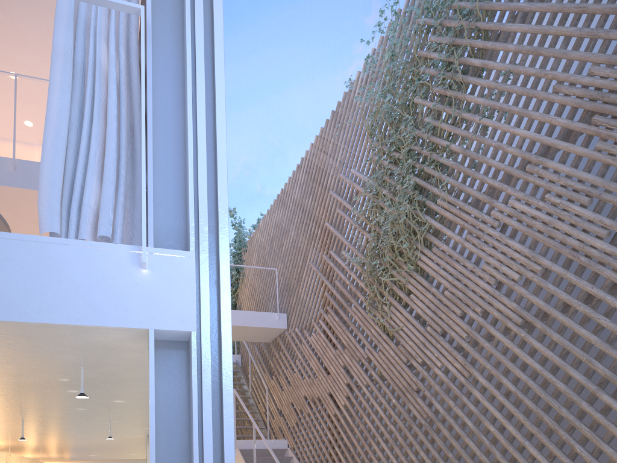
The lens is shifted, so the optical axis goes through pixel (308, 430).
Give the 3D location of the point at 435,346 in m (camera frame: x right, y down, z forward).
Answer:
(0.76, -0.50, 2.98)

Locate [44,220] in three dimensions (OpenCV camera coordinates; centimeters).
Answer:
(-53, -43, 100)

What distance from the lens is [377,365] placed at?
352 cm

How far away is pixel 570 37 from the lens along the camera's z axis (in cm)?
222

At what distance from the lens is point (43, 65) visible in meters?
3.26

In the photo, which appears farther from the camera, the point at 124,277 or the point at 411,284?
the point at 411,284

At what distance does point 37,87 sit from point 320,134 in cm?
231

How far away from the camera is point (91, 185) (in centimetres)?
105

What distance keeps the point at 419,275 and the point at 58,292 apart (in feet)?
8.51

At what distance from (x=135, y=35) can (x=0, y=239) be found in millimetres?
640

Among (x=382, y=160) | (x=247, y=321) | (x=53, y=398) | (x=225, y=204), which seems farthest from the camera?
(x=247, y=321)

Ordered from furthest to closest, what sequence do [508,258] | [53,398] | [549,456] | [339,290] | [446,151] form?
[339,290]
[446,151]
[508,258]
[549,456]
[53,398]

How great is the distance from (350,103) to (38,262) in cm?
402

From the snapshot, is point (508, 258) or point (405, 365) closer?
point (508, 258)

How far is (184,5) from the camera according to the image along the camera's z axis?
1093 millimetres

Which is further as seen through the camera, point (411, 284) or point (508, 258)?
point (411, 284)

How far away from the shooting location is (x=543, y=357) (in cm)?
232

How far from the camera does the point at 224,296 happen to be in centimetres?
100

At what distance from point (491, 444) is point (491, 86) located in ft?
6.04

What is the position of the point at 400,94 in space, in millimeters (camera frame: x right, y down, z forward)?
(610, -2235, 3294)

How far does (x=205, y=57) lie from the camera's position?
3.54 feet

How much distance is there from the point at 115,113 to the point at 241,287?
5844mm

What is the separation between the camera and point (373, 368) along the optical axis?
3.69 meters
